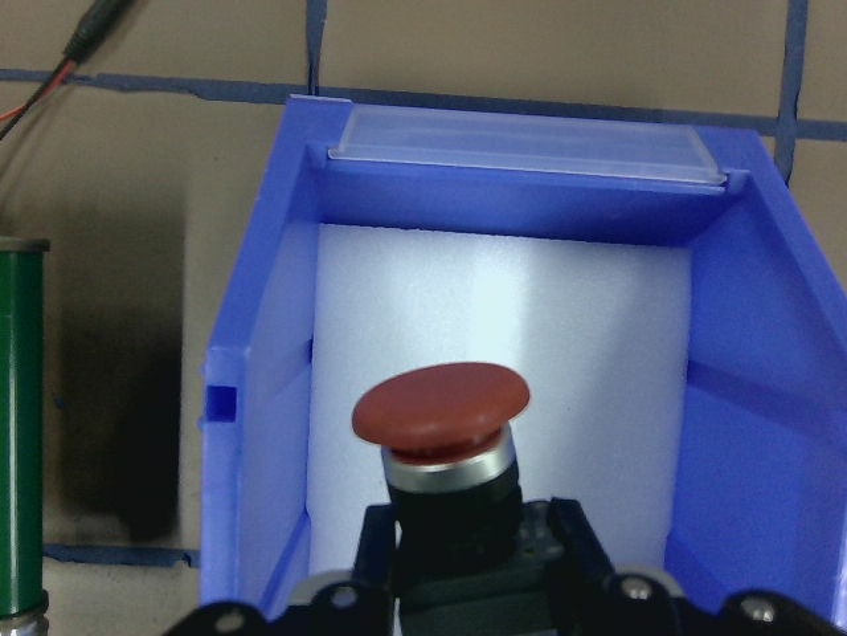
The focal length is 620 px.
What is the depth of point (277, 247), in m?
0.204
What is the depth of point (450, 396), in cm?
14.3
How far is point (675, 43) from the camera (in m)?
0.302
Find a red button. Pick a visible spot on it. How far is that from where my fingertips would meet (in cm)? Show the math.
Where the fingertips would meet: at (471, 539), depth ≈ 16.0 cm
Red button: at (445, 410), depth ≈ 13.6 cm
Forward = object depth - fingertip depth = 13.6 - 16.0 = -2.4 cm
Right of the fingertips ≈ -0.8 cm
Down from the fingertips ≈ -3.7 cm
Straight-line distance = √(forward² + right² + down²) = √((-2.4)² + (-0.8)² + (-3.7)²) = 4.5 cm
